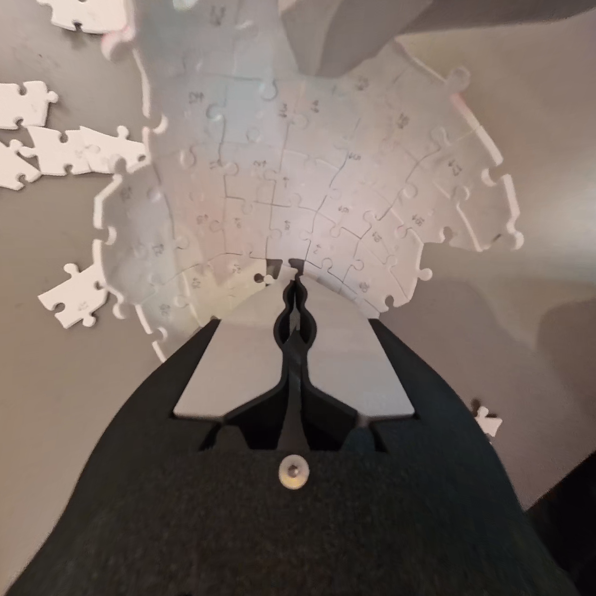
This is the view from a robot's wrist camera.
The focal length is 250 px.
The distance separating the half-built puzzle ball at pixel x=322, y=180 and pixel x=199, y=40 is roughly 6 cm.
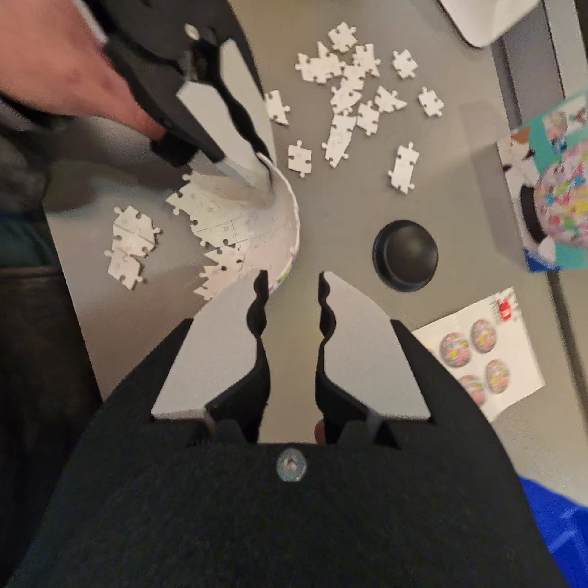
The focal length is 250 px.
The distance separating pixel x=358, y=442 and the puzzle ball shell at pixel x=254, y=229 is roughly 23 cm.
